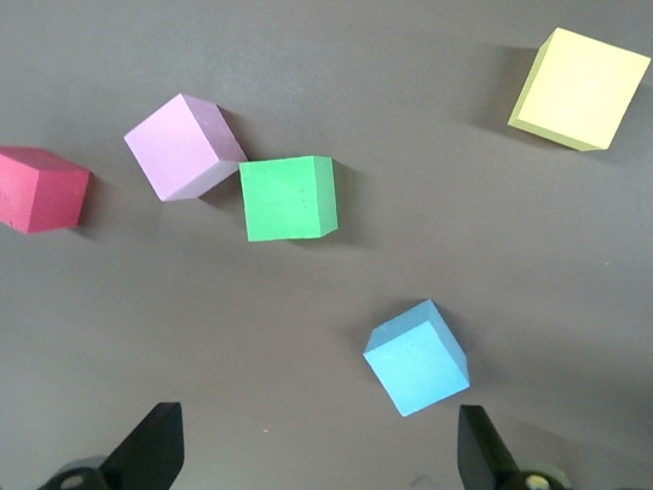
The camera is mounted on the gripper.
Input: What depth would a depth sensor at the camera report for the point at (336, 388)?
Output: 442 millimeters
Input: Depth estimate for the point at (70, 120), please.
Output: 466 millimeters
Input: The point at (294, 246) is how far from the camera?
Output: 429 millimeters
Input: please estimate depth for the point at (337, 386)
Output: 441 millimeters
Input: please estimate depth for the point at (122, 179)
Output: 462 millimeters
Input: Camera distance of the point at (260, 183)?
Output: 362 millimeters
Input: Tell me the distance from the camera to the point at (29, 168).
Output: 416 millimeters
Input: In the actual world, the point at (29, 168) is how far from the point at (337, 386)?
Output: 335 millimeters
